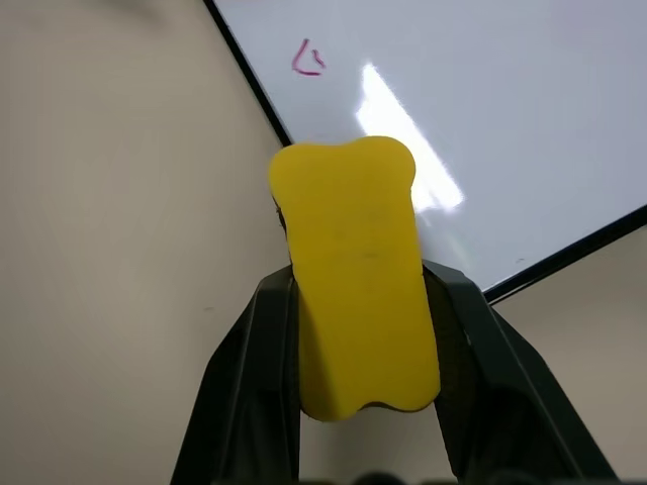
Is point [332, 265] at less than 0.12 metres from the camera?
yes
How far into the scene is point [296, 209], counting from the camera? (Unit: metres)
0.091 metres
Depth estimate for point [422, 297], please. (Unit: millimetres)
84 millimetres
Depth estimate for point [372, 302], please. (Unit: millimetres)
84 millimetres
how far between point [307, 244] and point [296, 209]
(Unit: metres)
0.009 metres
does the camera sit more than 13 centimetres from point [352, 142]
no
